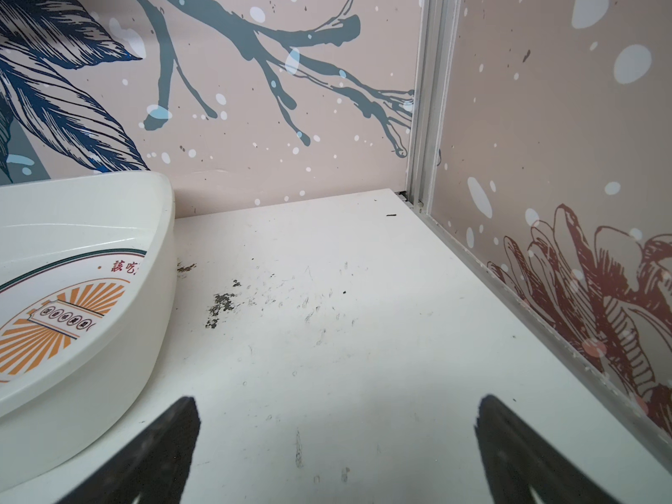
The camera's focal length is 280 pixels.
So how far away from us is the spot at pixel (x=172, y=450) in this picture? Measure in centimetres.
approximately 8.1 centimetres
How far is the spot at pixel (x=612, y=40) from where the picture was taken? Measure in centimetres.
approximately 20.8 centimetres
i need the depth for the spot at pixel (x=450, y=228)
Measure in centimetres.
approximately 47.2 centimetres
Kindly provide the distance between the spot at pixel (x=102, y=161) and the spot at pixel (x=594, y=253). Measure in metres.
approximately 0.607 metres
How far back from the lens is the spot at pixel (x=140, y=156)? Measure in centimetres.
approximately 42.0 centimetres
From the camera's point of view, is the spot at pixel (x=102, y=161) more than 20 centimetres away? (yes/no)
yes
